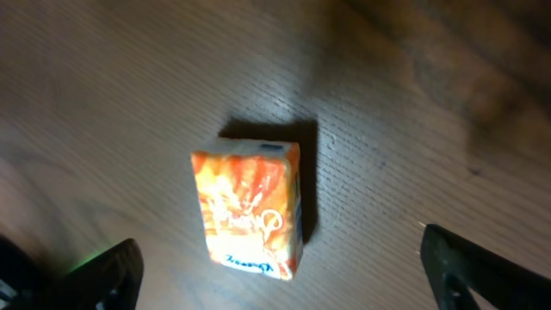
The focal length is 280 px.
| claw tip to the small orange packet at (245, 169) distance | 45 mm |
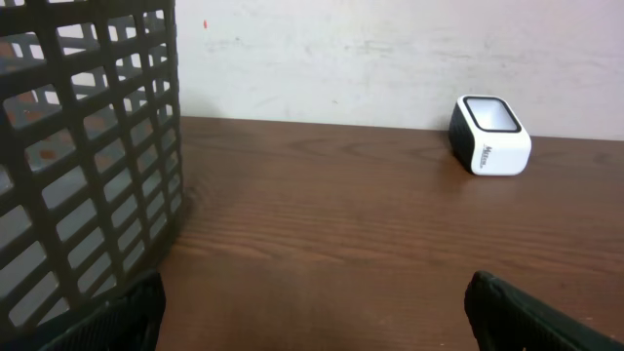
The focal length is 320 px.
| claw tip to the white barcode scanner at (488, 136) distance | 430 mm |
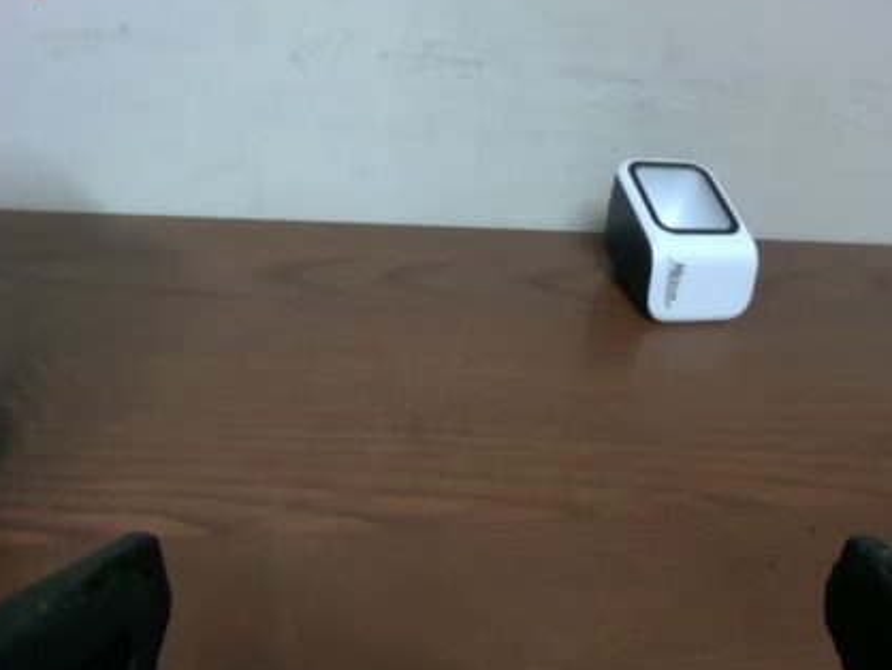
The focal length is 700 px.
| claw tip to the white barcode scanner at (677, 240) distance | 412 mm |
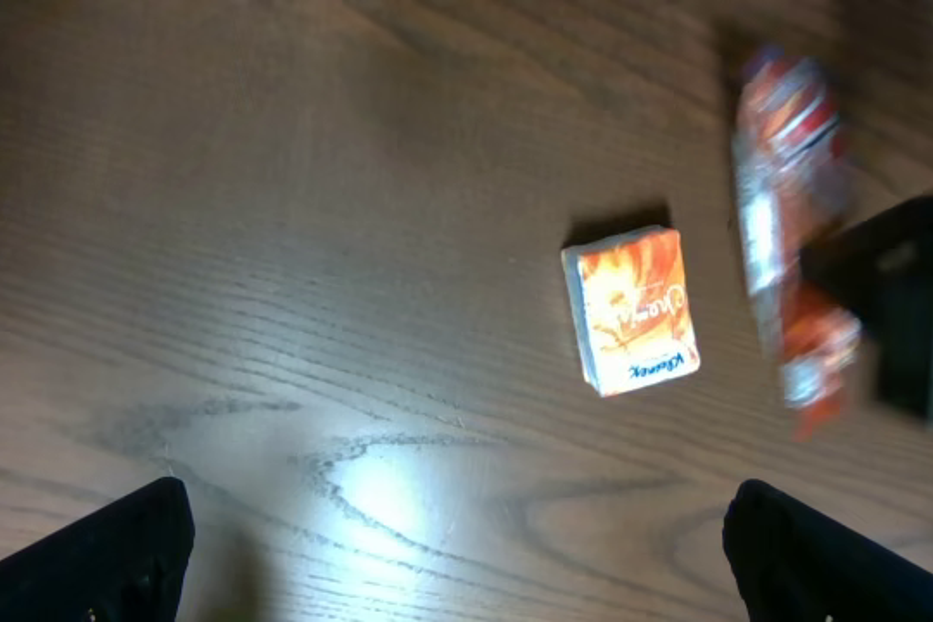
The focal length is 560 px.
| claw tip to the orange box at (622, 270) distance | 188 mm |
